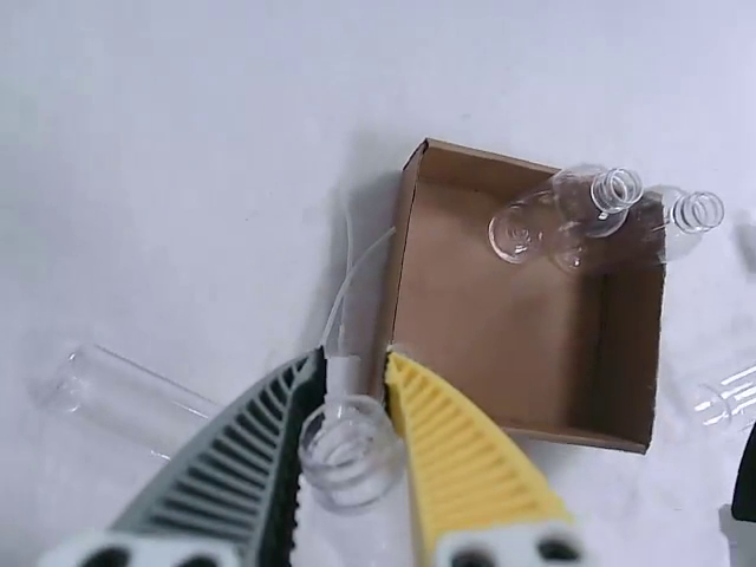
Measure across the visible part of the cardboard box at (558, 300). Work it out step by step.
Actual span ≈ 16.0 cm
Endpoints: (387, 273), (659, 316)
Span in the image = √((659 - 387)² + (316 - 273)²) = 275 px
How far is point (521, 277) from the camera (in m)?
0.36
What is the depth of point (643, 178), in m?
0.40
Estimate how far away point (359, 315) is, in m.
0.32
